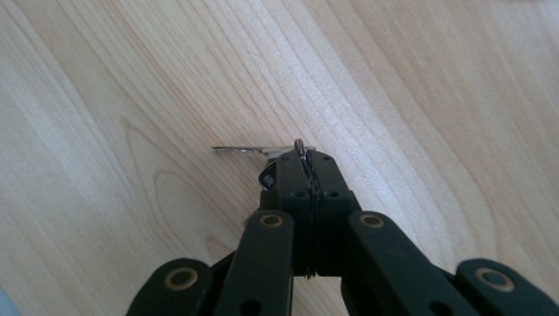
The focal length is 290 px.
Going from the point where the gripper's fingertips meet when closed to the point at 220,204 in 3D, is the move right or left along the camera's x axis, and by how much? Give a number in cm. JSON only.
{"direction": "left", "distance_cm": 3.9}

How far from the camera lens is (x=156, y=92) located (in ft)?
0.477

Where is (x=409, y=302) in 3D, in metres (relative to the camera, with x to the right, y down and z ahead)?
(0.021, 0.023, 0.046)

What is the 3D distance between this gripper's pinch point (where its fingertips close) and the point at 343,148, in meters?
0.047

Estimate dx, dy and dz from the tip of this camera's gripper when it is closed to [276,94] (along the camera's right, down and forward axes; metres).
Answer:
(-0.010, -0.039, 0.036)

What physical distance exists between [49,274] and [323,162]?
0.496 ft

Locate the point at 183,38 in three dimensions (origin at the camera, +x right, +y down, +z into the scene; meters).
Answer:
(-0.048, -0.061, 0.145)

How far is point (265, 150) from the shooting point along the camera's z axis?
0.487ft

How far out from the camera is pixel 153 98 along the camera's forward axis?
0.145 m

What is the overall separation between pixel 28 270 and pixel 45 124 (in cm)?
7.5

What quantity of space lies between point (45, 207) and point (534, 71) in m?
0.267

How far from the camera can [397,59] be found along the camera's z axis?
5.93 inches

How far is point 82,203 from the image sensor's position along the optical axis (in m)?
0.145

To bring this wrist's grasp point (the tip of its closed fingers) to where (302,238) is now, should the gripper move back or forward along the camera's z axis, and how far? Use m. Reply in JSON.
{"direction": "back", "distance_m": 0.031}

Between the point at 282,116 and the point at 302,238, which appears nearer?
the point at 302,238

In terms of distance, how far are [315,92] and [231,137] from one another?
4.9cm

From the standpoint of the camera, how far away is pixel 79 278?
146 mm

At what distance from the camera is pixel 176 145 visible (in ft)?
0.480

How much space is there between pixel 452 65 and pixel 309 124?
0.084m

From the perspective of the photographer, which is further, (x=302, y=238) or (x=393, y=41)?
(x=393, y=41)

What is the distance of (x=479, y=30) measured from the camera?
15.2cm

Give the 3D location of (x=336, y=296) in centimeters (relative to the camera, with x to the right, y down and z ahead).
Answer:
(3.1, 7.4, 15.2)

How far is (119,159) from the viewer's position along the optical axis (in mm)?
145

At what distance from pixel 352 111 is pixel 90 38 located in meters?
0.138
